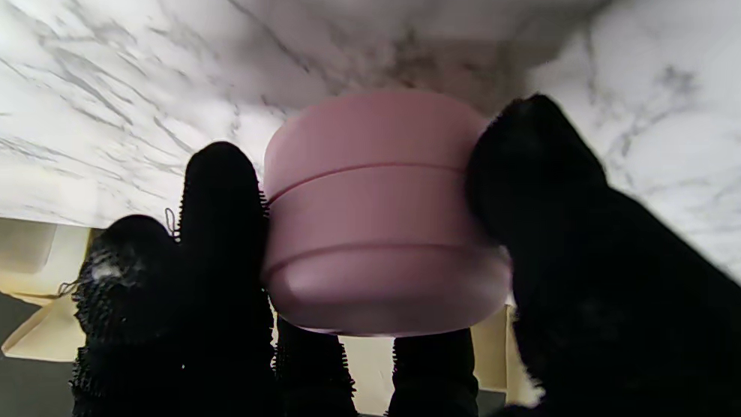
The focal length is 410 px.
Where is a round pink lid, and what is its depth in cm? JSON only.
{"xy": [379, 214], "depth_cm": 8.3}
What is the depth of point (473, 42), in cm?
9.2
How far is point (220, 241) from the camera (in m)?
0.08
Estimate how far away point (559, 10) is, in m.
0.08
